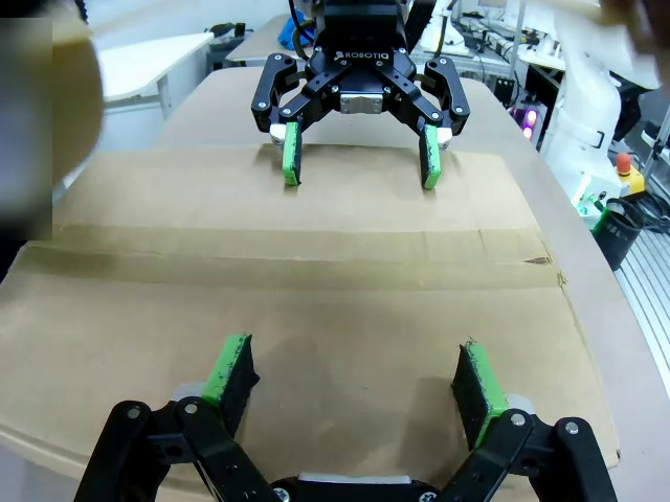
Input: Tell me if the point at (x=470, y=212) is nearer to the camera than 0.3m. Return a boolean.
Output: true
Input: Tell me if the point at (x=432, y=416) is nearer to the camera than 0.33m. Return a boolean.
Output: true
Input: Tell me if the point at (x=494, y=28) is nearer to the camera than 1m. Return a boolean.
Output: false
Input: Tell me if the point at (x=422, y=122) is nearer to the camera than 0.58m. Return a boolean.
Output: true
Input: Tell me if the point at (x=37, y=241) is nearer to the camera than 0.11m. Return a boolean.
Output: false
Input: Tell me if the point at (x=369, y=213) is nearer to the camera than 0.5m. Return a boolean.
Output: true
